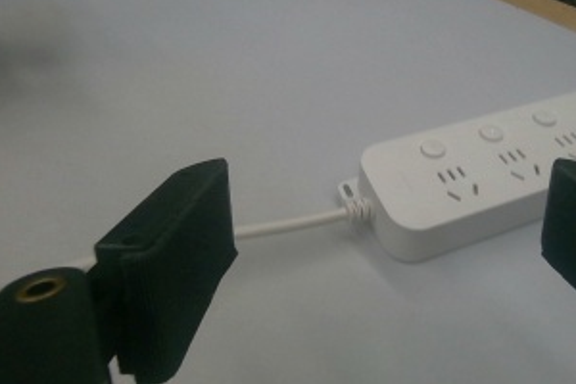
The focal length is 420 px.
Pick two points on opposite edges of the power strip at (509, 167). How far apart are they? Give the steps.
Physical span ~ 7.1 cm
Endpoints: (491, 116), (528, 221)
Span in pixels = sqrt((528 - 491)**2 + (221 - 116)**2) = 111 px
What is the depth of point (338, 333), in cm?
20.3
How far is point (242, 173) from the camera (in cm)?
27.9
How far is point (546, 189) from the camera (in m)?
0.23
